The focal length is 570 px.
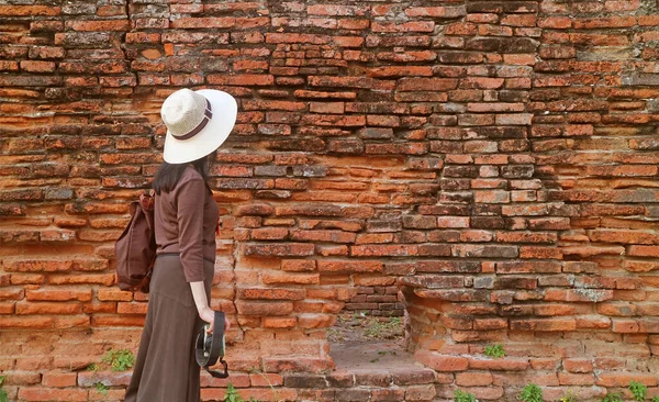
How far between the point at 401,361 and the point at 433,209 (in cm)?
109

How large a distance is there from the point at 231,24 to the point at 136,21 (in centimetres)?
63

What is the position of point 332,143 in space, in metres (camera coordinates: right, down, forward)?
(0.02, -0.39, 3.81)

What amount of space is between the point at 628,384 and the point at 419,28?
2.73 m

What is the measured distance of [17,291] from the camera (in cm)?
366

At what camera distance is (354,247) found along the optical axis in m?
3.76

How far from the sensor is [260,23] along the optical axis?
3828 millimetres

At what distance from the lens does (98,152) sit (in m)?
3.78

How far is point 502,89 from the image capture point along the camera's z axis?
389cm

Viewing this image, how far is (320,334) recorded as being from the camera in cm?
378

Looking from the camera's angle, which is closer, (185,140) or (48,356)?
(185,140)

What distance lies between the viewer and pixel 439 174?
153 inches

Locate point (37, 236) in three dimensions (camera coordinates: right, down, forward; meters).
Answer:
(-1.88, 0.23, 3.68)

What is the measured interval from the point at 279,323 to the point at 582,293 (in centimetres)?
200

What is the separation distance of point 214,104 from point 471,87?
1839mm

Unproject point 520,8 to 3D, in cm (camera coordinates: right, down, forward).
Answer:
(131, -132, 391)

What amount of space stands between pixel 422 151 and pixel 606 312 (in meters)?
1.62

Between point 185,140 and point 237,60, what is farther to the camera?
point 237,60

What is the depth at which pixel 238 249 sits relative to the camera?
3768 mm

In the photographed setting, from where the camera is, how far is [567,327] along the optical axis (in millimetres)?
3725
